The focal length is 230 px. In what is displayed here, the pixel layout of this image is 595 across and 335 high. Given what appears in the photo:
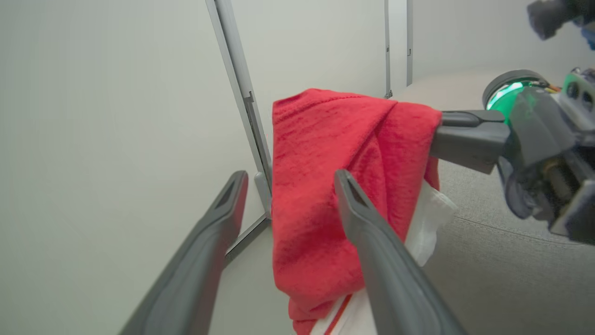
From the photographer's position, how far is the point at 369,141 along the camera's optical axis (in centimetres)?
13.8

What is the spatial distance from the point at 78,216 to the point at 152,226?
14.8cm

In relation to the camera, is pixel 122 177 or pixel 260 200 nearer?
pixel 122 177

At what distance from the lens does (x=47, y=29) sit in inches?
14.43

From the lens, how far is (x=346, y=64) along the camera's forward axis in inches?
43.98

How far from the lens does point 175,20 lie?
1.717ft

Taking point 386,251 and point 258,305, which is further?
point 258,305

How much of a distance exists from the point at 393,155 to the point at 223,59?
625 millimetres

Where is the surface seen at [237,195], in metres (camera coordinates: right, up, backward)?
(-0.024, -0.014, -0.092)

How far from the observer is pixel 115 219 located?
0.49 meters

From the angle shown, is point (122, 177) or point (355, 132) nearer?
point (355, 132)

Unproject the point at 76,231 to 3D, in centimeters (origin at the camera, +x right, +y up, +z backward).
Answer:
(-44.5, -14.6, -43.9)

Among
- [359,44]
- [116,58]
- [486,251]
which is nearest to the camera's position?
[486,251]

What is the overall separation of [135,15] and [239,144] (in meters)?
0.39

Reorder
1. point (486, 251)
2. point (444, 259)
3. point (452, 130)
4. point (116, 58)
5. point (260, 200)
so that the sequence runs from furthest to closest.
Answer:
point (260, 200)
point (116, 58)
point (444, 259)
point (486, 251)
point (452, 130)

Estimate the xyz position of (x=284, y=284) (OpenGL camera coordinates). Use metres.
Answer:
(-0.008, -0.080, -0.146)

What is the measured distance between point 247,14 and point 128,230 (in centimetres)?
65.5

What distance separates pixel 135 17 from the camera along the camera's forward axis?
1.518ft

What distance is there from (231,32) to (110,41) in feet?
0.99

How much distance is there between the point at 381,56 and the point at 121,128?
1413 mm

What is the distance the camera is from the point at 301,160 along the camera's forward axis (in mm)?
150

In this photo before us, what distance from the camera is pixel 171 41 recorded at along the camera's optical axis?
1.724ft

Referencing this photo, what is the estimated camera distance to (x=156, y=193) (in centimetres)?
55.0
